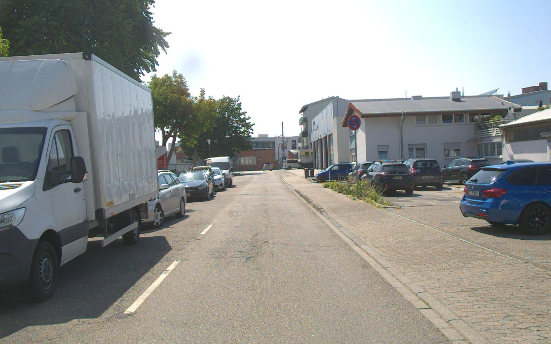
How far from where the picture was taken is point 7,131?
6.47 meters

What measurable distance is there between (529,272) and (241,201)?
15.9 m

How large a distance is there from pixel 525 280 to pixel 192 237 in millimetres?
6871

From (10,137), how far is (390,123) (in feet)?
127

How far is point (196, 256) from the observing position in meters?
8.56

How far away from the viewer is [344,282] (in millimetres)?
6548

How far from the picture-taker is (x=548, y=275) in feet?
20.7

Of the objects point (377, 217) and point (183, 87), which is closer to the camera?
point (377, 217)

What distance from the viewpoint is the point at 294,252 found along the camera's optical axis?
28.8ft

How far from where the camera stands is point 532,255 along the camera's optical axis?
302 inches

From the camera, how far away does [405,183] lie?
21.7 meters

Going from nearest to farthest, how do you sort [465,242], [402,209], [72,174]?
[72,174], [465,242], [402,209]

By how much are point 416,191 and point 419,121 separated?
2175 cm

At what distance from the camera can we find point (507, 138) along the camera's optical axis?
122ft

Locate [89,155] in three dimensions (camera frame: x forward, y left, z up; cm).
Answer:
(738, 281, 24)

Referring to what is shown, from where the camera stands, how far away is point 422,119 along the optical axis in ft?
140

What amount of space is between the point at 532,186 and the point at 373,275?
490cm

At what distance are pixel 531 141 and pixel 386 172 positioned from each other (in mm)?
17623

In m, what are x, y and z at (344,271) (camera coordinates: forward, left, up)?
(7.17, -1.01, -1.41)

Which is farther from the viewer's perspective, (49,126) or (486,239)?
(486,239)

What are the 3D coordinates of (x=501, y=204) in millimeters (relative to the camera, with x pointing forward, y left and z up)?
(9892, -4613, -632)

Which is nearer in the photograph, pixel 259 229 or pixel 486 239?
pixel 486 239

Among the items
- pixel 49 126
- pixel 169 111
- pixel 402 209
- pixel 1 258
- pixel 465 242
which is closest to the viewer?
pixel 1 258
